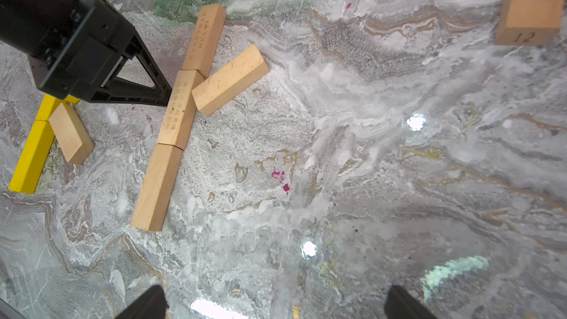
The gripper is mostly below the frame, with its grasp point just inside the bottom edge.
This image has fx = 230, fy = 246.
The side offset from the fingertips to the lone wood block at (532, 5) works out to 0.158m right.
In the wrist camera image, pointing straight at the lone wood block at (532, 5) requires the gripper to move up.
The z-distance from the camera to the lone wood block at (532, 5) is 0.140m.
